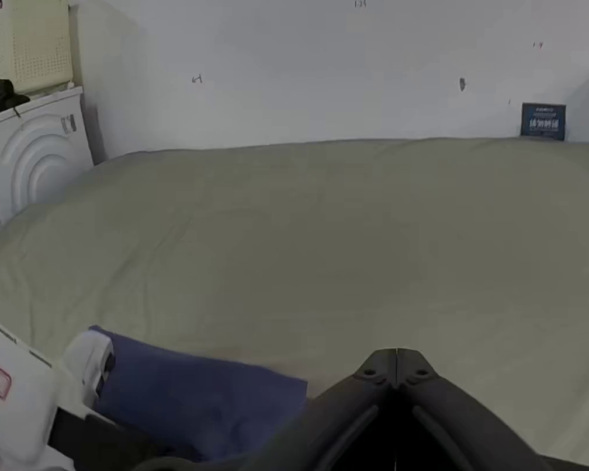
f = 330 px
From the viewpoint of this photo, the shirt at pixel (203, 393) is 26.9 cm away.
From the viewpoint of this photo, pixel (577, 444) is 15.4 cm away.
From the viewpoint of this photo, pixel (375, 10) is 88.4 cm away.
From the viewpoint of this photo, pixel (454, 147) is 83.2 cm away.
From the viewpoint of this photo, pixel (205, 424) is 24.7 cm away.
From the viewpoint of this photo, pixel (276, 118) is 116.3 cm away.
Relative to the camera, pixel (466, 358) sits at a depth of 26.0 cm.
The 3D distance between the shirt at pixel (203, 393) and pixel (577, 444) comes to 30.6 cm.
